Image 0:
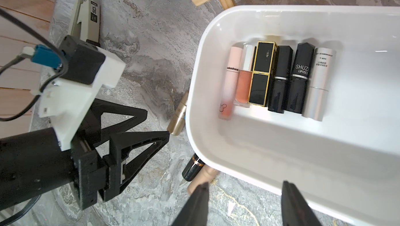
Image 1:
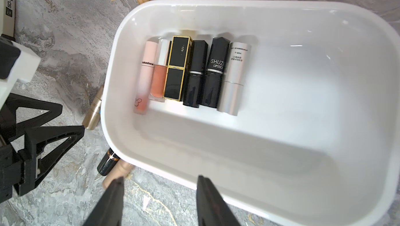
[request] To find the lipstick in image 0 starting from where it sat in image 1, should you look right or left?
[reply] right
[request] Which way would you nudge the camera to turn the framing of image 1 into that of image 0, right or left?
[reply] left
